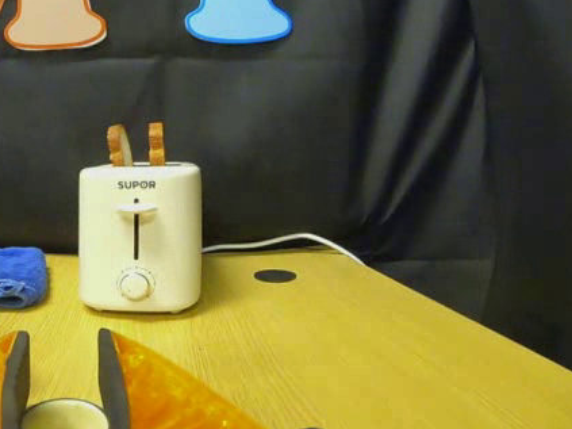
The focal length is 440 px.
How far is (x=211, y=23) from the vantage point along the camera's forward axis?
0.572m

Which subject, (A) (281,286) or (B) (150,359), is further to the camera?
(A) (281,286)

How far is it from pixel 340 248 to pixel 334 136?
19.7cm

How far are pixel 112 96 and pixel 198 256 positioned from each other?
0.310 m

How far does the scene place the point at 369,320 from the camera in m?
0.437

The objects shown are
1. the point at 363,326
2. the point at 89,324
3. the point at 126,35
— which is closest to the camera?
the point at 89,324

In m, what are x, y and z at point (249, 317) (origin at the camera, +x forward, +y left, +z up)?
(0.442, 0.030, -0.119)

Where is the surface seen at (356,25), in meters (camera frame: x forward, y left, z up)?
(0.643, -0.143, 0.323)

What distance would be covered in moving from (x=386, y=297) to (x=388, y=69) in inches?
15.92

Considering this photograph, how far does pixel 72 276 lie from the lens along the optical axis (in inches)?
20.48

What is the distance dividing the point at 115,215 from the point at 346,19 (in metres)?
0.506

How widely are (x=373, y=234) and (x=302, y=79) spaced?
12.29 inches

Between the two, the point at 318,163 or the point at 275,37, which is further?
the point at 318,163

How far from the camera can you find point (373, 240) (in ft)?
2.456

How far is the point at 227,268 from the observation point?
24.01 inches

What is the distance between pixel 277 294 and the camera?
0.515 m

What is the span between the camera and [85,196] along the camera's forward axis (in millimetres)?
395

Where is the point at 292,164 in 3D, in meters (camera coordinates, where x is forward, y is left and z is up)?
(0.664, -0.011, 0.084)

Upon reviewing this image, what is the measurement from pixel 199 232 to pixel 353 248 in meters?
0.377

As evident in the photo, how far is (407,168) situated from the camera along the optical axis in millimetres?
724

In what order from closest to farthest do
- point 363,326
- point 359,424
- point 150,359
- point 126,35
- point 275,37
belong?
1. point 150,359
2. point 359,424
3. point 363,326
4. point 126,35
5. point 275,37

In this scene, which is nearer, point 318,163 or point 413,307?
point 413,307

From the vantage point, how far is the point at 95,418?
106 mm
